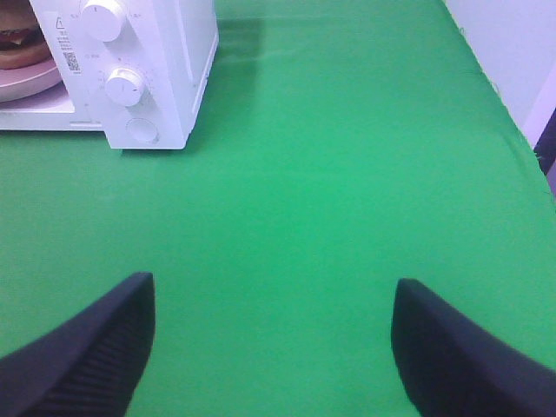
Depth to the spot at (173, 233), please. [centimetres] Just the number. 45.3
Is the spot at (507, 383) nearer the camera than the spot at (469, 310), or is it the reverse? spot at (507, 383)
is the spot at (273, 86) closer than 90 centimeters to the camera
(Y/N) Y
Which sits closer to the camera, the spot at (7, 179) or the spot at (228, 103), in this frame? spot at (7, 179)
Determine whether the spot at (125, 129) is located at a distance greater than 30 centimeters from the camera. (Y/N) Y
